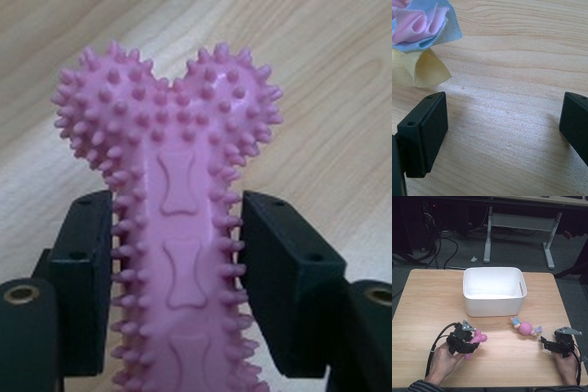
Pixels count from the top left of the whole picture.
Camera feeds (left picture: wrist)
Taking depth into account, what's the distance between the pink spiked bone-shaped chew toy @ (181, 251) and the spot at pixel (327, 360)? (Unit: centimetres)
=> 3.3 cm
Camera distance of the spot at pixel (327, 360)? (Unit: centimetres)
=> 8.0 cm
what is distance of the spot at pixel (195, 206) to the camera
(Unit: centimetres)
=> 8.7 cm
Please tell me whether the spot at pixel (206, 222) or the spot at pixel (311, 386) is farther from the camera.
=> The spot at pixel (311, 386)
Can you tell how far the spot at pixel (286, 270) is from the camera? (Unit: centimetres)
=> 7.9 cm
